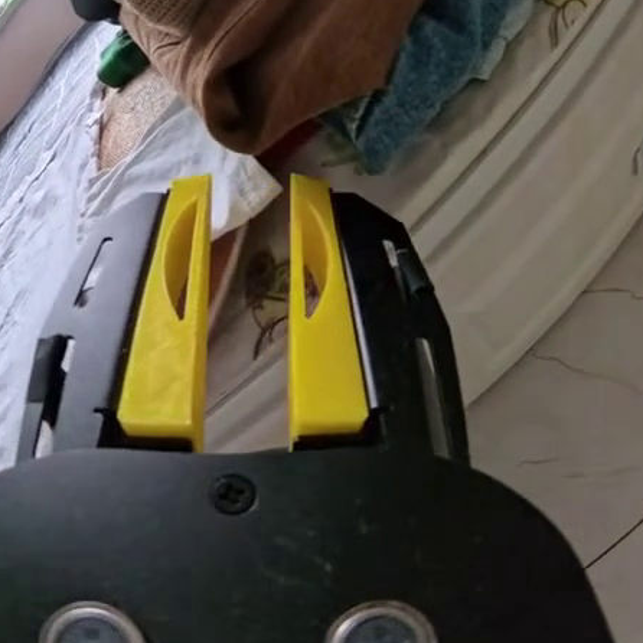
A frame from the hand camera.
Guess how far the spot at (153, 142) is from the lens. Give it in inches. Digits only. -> 16.3
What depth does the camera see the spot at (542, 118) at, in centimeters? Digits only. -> 27.3
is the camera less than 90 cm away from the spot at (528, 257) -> yes
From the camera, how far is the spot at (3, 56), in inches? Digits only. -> 64.8
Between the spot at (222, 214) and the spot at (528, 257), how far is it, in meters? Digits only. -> 0.390
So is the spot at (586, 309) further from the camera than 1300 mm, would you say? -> no
